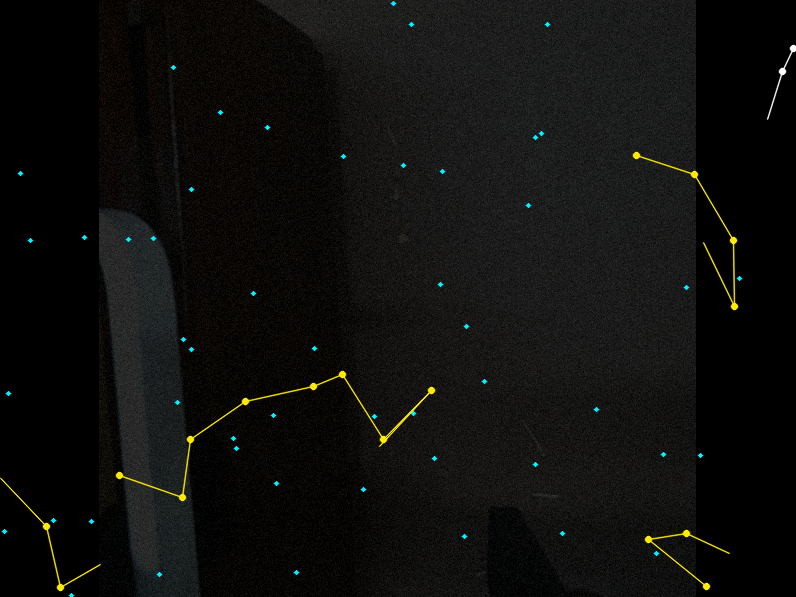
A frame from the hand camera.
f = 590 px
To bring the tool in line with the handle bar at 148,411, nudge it left.
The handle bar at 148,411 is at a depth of 12 centimeters.
